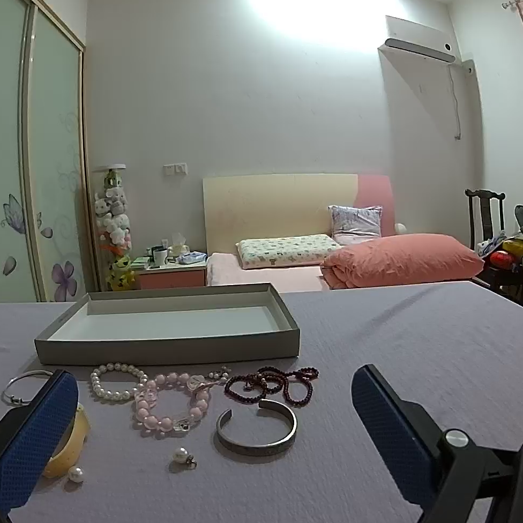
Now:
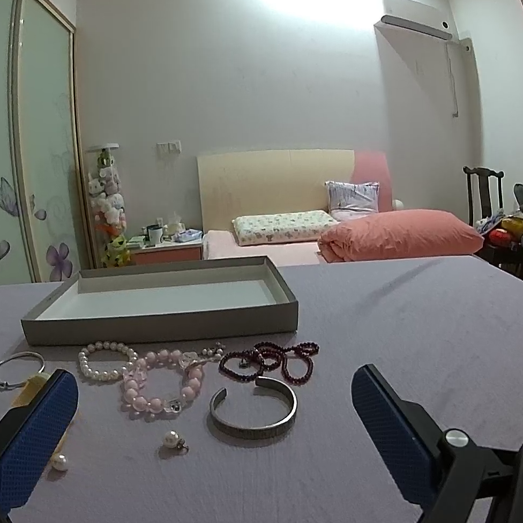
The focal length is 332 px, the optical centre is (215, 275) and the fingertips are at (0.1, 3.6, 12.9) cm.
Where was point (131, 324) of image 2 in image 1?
[140, 347]
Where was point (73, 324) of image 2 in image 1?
[84, 345]
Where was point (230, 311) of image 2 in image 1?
[234, 337]
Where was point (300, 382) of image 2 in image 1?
[301, 404]
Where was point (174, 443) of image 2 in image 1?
[183, 458]
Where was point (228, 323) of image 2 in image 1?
[233, 349]
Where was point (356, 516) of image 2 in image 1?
out of view
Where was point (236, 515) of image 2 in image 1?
out of view
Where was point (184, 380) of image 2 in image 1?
[192, 401]
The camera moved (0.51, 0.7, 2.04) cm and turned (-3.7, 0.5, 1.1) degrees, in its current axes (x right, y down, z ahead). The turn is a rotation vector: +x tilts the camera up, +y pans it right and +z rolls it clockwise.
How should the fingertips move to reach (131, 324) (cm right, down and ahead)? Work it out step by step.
In image 1: (140, 347)
Lens distortion: small
Without the rotation = (140, 347) rotated by (3.7, -0.5, -1.1) degrees = (139, 326)
Parallax in x = 139 - 131 = 8 px, too small to triangulate
Estimated depth ≈ 34.5 cm
Right of the camera ≈ -9.0 cm
Down from the camera ≈ 5.3 cm
Offset = (right, down, depth) - fingertips = (-9.0, 5.3, 34.5) - (0.1, 3.6, 12.9) = (-9.1, 1.7, 21.6) cm
Between the fingers? no
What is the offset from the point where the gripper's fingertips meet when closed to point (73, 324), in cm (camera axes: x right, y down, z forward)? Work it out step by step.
In image 1: (84, 345)
Lens distortion: too large to triangulate
Estimated depth ≈ 34.4 cm
Right of the camera ≈ -15.9 cm
Down from the camera ≈ 5.5 cm
Offset = (right, down, depth) - fingertips = (-15.9, 5.5, 34.4) - (0.1, 3.6, 12.9) = (-16.0, 1.9, 21.5) cm
Between the fingers? no
